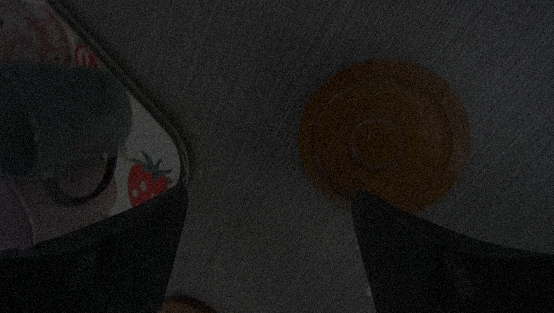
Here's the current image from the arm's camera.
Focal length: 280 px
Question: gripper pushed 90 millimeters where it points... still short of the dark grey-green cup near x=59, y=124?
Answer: no

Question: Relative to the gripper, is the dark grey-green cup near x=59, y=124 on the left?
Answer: yes

